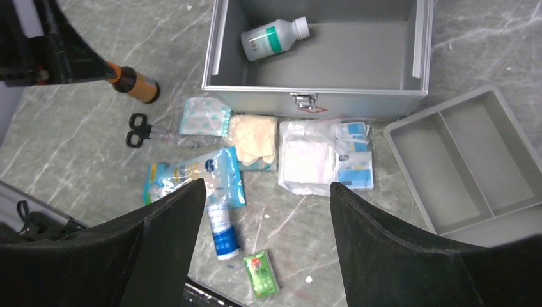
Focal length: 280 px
- Side of the scissors with respect to the end effector: left or right?
= left
- Robot, how far forward along the gripper's pointing direction is the scissors from your fingertips, in cm? Just the number.
= 26.0
